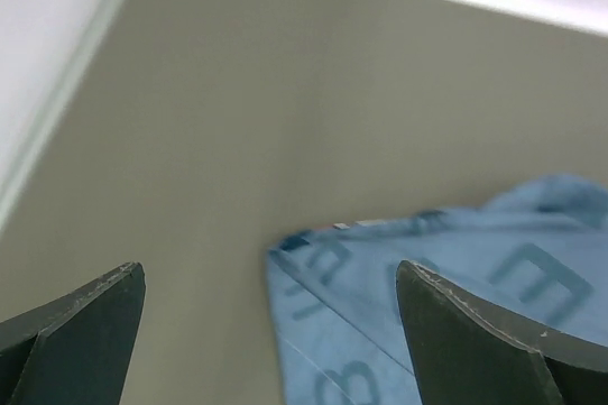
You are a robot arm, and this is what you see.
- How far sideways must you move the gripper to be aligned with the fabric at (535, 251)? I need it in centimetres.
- Looks like 21.1 cm right.
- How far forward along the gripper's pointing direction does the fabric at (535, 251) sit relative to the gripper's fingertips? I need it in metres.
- About 0.117 m, forward only.
